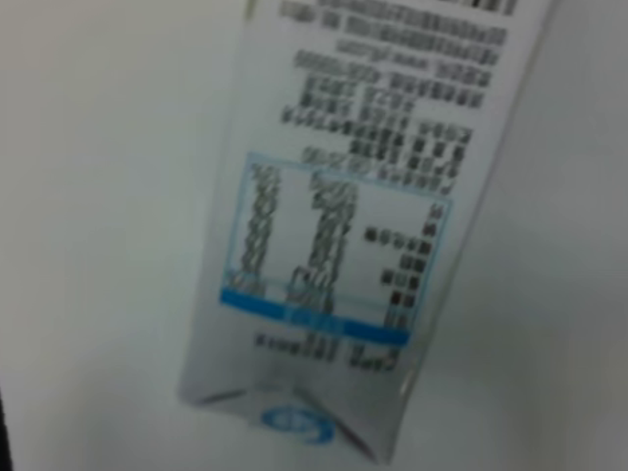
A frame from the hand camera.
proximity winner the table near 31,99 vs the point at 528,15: point at 528,15
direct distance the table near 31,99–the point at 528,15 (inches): 4.8
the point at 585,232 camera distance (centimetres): 18.5
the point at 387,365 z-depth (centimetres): 13.6
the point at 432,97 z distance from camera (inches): 4.6
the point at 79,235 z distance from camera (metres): 0.200
